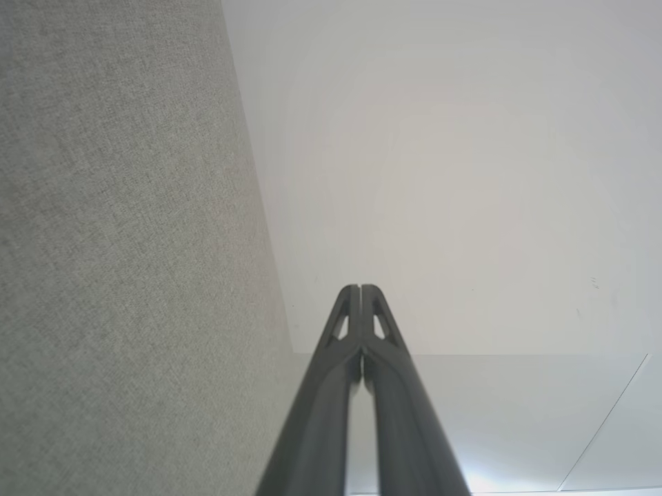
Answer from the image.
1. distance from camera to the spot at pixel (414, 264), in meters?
0.636 meters
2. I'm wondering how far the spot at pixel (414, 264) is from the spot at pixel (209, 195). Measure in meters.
0.446 meters
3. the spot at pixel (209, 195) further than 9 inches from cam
yes
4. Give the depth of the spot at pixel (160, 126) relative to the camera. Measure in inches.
8.5 inches
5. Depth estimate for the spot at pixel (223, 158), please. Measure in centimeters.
30.5 centimeters
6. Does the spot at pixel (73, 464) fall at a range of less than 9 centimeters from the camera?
no
